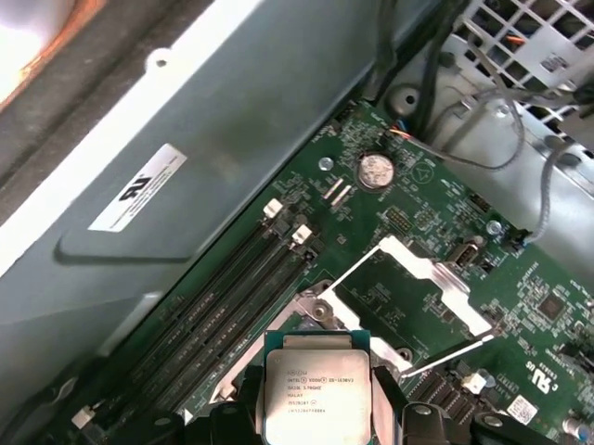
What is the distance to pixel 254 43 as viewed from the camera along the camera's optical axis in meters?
0.091

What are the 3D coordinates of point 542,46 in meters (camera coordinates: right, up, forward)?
(0.121, 0.089, 0.179)

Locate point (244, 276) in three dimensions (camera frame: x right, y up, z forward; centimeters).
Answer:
(-2.9, -2.7, 19.9)

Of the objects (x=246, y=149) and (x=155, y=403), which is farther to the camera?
(x=155, y=403)

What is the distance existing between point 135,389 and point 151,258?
0.317ft

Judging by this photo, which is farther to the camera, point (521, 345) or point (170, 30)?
point (521, 345)

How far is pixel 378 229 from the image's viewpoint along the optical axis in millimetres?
206

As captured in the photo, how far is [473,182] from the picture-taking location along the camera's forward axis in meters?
0.222

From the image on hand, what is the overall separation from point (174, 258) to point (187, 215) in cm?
3.5

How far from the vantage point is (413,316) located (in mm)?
201

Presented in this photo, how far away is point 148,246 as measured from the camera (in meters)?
0.136

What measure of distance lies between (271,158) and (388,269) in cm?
8.8

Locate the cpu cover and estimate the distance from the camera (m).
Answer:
(432, 271), 0.151 m

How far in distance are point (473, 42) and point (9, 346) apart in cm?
25.2

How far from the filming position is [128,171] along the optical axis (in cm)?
8.8

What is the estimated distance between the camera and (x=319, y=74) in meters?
0.152

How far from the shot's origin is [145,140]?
0.274ft

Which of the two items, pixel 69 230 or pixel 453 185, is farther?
pixel 453 185
